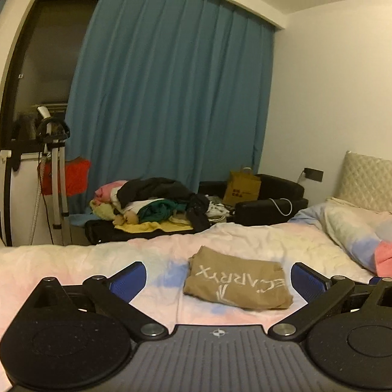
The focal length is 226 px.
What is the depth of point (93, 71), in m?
1.169
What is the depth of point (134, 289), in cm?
11.7
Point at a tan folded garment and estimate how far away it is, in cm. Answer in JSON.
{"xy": [237, 283], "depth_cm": 51.0}
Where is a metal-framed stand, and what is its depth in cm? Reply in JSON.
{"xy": [54, 169], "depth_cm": 86.6}
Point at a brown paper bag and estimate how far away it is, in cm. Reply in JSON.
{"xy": [241, 187], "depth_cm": 182.1}
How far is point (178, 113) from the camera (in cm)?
165.2
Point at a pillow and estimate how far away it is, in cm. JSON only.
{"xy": [353, 238], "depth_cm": 80.0}
